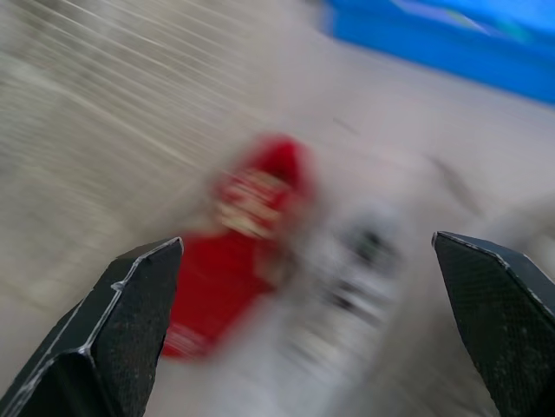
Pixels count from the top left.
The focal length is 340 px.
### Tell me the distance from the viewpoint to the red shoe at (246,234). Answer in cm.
21.1 centimetres

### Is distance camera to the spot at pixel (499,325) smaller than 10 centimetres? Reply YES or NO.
YES

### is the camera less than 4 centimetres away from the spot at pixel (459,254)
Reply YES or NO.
NO

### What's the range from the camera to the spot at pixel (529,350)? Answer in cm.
6.3 centimetres

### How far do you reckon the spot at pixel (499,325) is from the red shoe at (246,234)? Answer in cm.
15.4 centimetres

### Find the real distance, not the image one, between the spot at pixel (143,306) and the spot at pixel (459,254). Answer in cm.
7.8 centimetres

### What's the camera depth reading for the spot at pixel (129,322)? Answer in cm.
6.7 centimetres

